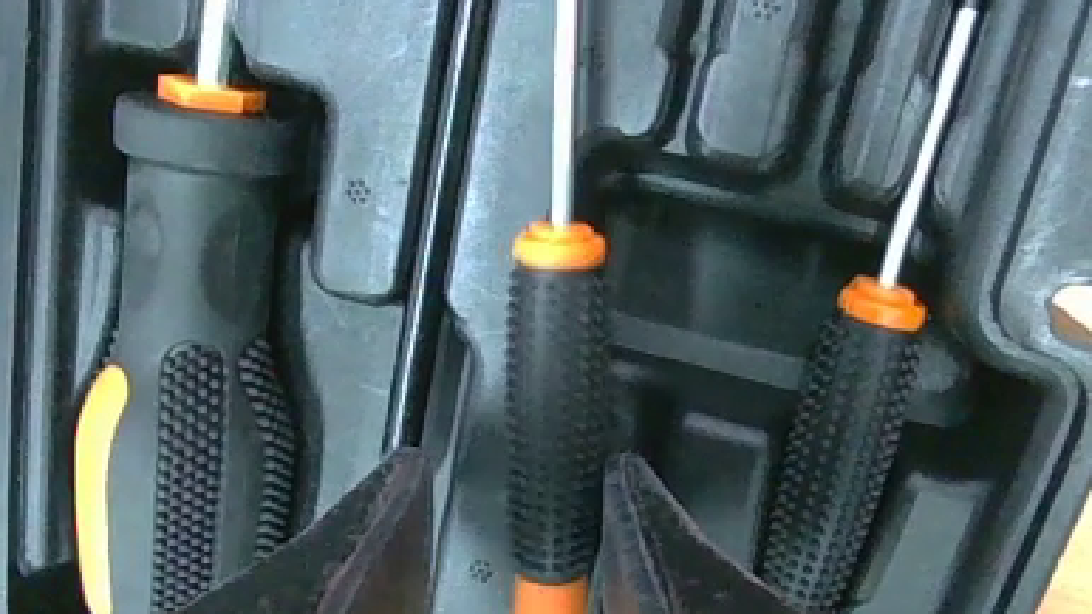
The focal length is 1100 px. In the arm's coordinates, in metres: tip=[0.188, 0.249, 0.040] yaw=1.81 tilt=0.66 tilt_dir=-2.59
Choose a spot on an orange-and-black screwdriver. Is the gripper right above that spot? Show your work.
Orange-and-black screwdriver: pixel (555, 290)
Going straight down, the gripper lands at: (515, 482)
Offset right in the image ≈ 0.007 m
Offset up in the image ≈ 0.028 m
Image right, in the arm's axes = (cos(yaw), sin(yaw)) = (cos(1.81), sin(1.81)) = (-0.237, 0.972)
Image up, in the arm's axes = (-sin(yaw), cos(yaw)) = (-0.972, -0.237)
Move = offset right × image right + offset up × image up = 0.007 × (-0.237, 0.972) + 0.028 × (-0.972, -0.237) = (-0.029, 0.000) m
Goal = tip + move = (0.188, 0.249) + (-0.029, 0.000) = (0.159, 0.249) m
Distance to move = √((-0.029)² + 0.000²) = 0.029 m
Lined up (within 0.02 m)? 0.029 ≥ 0.02, so no
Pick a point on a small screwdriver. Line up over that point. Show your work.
Small screwdriver: pixel (864, 357)
Going straight down, the gripper lands at: (515, 482)
Offset right in the image ≈ 0.044 m
Offset up in the image ≈ 0.020 m
Image right, in the arm's axes = (cos(yaw), sin(yaw)) = (cos(1.81), sin(1.81)) = (-0.237, 0.972)
Image up, in the arm's axes = (-sin(yaw), cos(yaw)) = (-0.972, -0.237)
Move = offset right × image right + offset up × image up = 0.044 × (-0.237, 0.972) + 0.020 × (-0.972, -0.237) = (-0.030, 0.038) m
Goal = tip + move = (0.188, 0.249) + (-0.030, 0.038) = (0.158, 0.287) m
Distance to move = √((-0.030)² + 0.038²) = 0.048 m
Already lined up (within 0.02 m)? 0.048 ≥ 0.02, so no
